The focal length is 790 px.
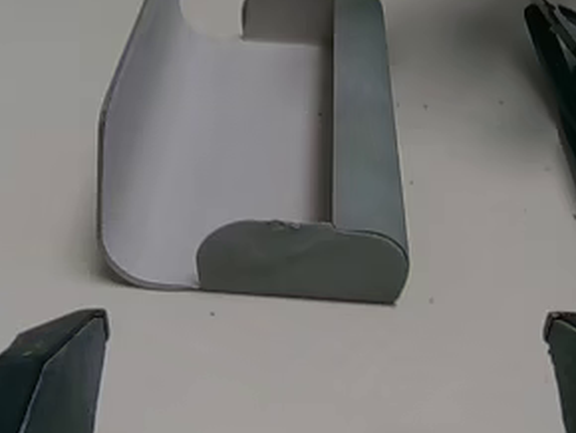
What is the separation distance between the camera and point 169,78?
298 millimetres

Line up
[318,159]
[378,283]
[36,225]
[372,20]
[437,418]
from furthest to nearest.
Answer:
[372,20] > [318,159] > [36,225] > [378,283] > [437,418]

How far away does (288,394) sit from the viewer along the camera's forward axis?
0.620 feet

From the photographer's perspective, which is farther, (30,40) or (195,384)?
(30,40)

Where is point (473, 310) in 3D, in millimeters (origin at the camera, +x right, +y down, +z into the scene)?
(51, 26, 215)

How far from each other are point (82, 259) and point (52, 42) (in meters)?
0.135

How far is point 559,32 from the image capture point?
0.304 meters

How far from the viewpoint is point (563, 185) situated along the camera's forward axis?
263 mm

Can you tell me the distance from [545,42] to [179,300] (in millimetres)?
186

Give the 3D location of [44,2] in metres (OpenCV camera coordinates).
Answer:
(-0.107, -0.093, 0.351)

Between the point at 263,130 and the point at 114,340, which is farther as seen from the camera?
the point at 263,130

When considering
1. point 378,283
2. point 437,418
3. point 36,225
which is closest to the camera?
point 437,418

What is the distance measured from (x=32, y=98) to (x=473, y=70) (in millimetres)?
171

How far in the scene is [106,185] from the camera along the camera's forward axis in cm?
20.3

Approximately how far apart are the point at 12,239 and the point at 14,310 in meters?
0.030

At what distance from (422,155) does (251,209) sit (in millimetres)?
68

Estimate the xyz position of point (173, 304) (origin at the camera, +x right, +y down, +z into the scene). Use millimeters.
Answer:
(-31, 24, 211)

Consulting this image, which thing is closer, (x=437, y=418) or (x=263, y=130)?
(x=437, y=418)

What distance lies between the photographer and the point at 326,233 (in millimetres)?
203

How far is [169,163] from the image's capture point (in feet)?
0.857

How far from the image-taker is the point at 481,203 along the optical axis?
0.253m

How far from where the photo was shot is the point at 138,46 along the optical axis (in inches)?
9.19

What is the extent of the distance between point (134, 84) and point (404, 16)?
0.544ft
